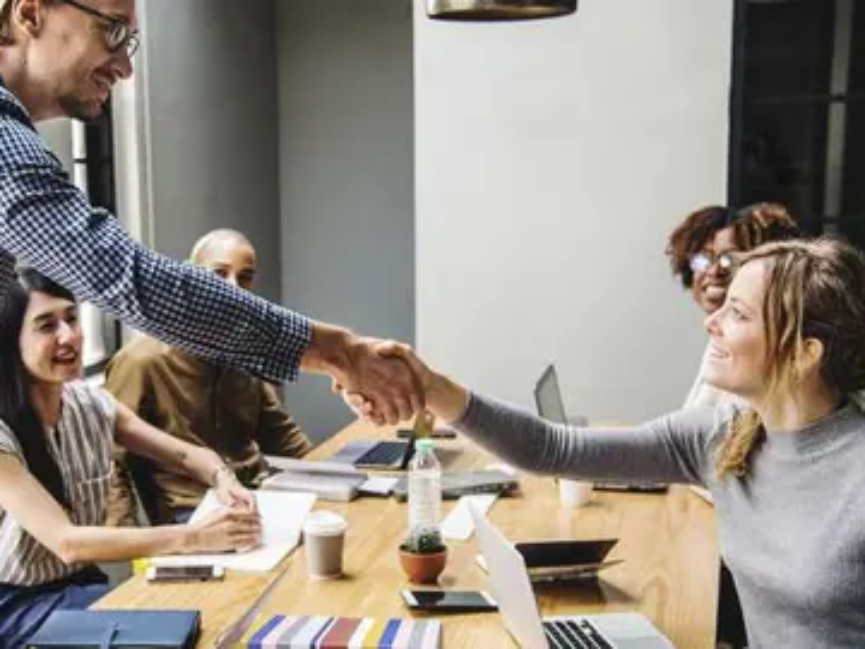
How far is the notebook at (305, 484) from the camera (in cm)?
256.2
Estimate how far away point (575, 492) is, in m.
2.459
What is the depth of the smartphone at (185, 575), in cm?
192.3
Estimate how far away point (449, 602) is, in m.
1.783
